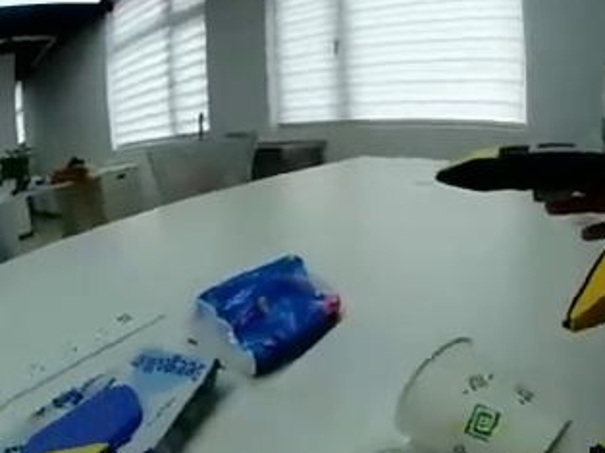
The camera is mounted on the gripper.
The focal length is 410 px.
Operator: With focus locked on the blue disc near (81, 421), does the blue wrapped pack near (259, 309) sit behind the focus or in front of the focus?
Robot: behind the focus
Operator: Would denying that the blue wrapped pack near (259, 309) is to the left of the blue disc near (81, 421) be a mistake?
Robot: no
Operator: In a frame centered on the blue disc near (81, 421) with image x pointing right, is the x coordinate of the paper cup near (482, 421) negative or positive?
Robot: positive
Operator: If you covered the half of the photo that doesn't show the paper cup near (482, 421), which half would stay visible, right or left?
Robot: right
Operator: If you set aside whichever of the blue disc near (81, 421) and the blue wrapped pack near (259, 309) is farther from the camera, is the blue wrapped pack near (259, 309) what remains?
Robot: no
